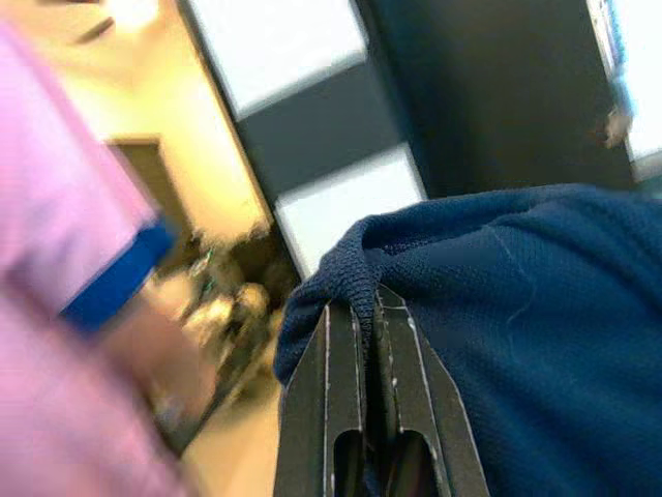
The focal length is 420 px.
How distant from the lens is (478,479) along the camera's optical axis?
0.205 feet

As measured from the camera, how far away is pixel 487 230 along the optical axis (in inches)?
4.48

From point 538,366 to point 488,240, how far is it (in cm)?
3.2

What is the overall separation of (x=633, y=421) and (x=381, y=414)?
2.50 inches

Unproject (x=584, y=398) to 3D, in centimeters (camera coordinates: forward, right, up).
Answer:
(9.5, 5.6, -3.4)

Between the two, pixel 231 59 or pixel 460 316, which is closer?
pixel 460 316

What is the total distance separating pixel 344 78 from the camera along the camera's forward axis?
2.886 ft

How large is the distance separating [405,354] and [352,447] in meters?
0.020

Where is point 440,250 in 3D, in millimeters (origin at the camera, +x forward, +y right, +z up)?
(111, 27, -1)

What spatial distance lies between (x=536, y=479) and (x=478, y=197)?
0.074m

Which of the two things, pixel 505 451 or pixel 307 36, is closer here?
pixel 505 451

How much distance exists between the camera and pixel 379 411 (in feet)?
0.249

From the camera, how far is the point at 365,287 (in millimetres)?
93

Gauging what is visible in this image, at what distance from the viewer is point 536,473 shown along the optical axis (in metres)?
0.088

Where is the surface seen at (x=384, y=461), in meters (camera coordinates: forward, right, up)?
(0.071, 0.008, -0.036)

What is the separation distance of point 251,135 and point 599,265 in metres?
0.878

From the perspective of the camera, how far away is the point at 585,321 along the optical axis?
10.3 cm

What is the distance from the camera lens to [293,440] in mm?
65

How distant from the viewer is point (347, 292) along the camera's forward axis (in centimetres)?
9.4

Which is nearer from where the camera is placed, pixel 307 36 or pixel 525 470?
pixel 525 470
